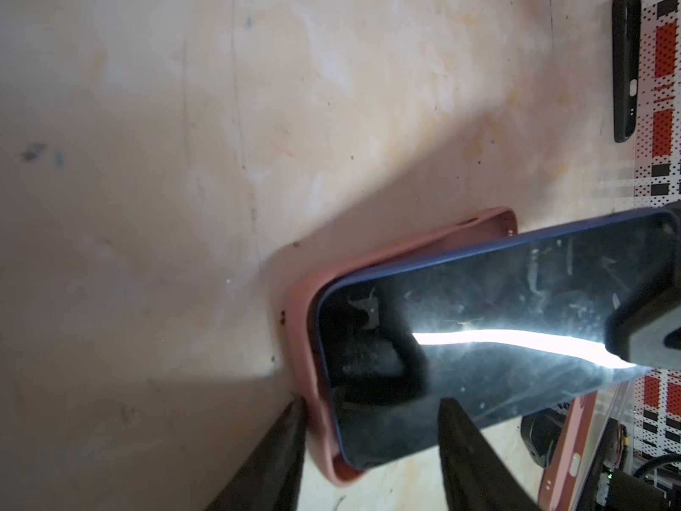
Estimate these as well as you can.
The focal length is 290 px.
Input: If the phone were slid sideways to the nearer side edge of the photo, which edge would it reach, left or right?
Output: Right
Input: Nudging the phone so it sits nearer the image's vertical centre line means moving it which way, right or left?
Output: Left
